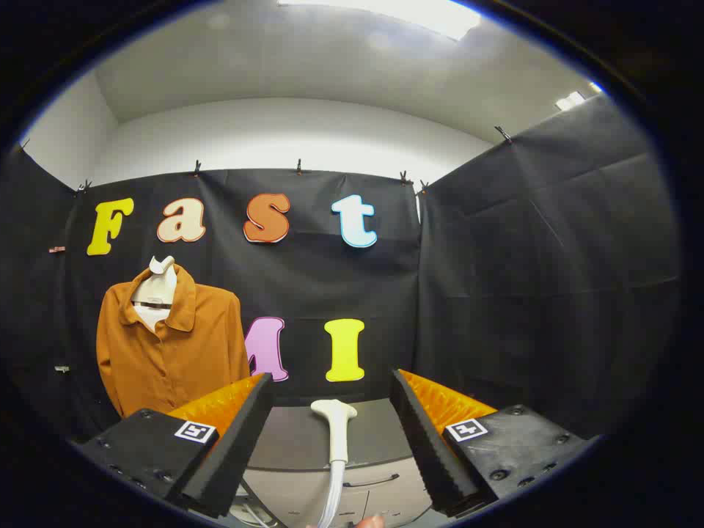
Calculate the distance from the spot at pixel <424, 215> to the orange shirt @ <171, 352>. In inches, please. Answer in JSON. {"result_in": 48.9}
Is the spot at pixel <345, 416> nearer the camera than the spot at pixel <327, 103> is? Answer in JSON. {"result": true}
Looking at this photo, what's the depth of the orange shirt @ <171, 352> (inches)? Answer in JSON. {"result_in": 15.3}
What's the camera's distance to the spot at pixel <424, 215> (inches)? Answer in JSON. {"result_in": 47.3}
